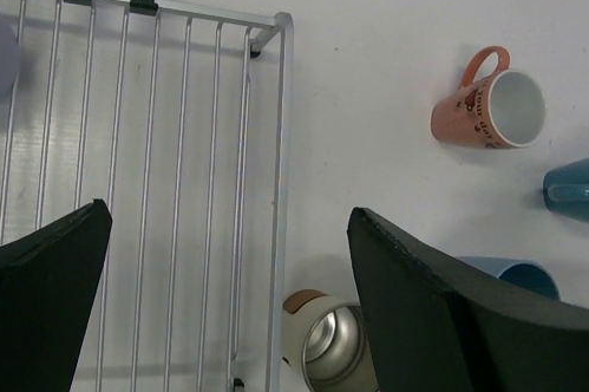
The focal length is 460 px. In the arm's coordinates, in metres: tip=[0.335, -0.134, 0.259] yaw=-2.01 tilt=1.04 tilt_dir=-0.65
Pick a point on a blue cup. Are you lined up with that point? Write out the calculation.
Blue cup: at (584, 189)
Going straight down, the gripper lands at: (142, 215)
Gap right in the image ≈ 0.395 m
Gap up in the image ≈ 0.027 m
Image right, in the arm's axes = (cos(yaw), sin(yaw)) = (cos(-2.01), sin(-2.01)) = (-0.425, -0.905)
Image up, in the arm's axes = (-sin(yaw), cos(yaw)) = (0.905, -0.425)
Move = gap right · image right + gap up · image up = 0.395 · (-0.425, -0.905) + 0.027 · (0.905, -0.425) = (-0.143, -0.369) m
New position = tip + move = (0.335, -0.134) + (-0.143, -0.369) = (0.192, -0.503) m
Distance to move = √((-0.143)² + (-0.369)²) = 0.396 m
Lined up (within 0.02 m)? 0.396 ≥ 0.02, so no
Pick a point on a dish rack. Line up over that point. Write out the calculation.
Dish rack: at (146, 106)
Going straight down, the gripper lands at: (142, 215)
Gap right in the image ≈ 0.000 m
Gap up in the image ≈ 0.091 m
Image right, in the arm's axes = (cos(yaw), sin(yaw)) = (cos(-2.01), sin(-2.01)) = (-0.425, -0.905)
Image up, in the arm's axes = (-sin(yaw), cos(yaw)) = (0.905, -0.425)
Move = gap right · image right + gap up · image up = 0.000 · (-0.425, -0.905) + 0.091 · (0.905, -0.425) = (0.082, -0.039) m
New position = tip + move = (0.335, -0.134) + (0.082, -0.039) = (0.417, -0.173) m
Distance to move = √(0.082² + (-0.039)²) = 0.091 m
Lined up already (within 0.02 m)? 0.091 ≥ 0.02, so no
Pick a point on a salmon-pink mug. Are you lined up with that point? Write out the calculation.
Salmon-pink mug: at (503, 121)
Going straight down, the gripper lands at: (142, 215)
Gap right in the image ≈ 0.320 m
Gap up in the image ≈ 0.090 m
Image right, in the arm's axes = (cos(yaw), sin(yaw)) = (cos(-2.01), sin(-2.01)) = (-0.425, -0.905)
Image up, in the arm's axes = (-sin(yaw), cos(yaw)) = (0.905, -0.425)
Move = gap right · image right + gap up · image up = 0.320 · (-0.425, -0.905) + 0.090 · (0.905, -0.425) = (-0.055, -0.328) m
New position = tip + move = (0.335, -0.134) + (-0.055, -0.328) = (0.280, -0.462) m
Distance to move = √((-0.055)² + (-0.328)²) = 0.333 m
Lined up (within 0.02 m)? 0.333 ≥ 0.02, so no
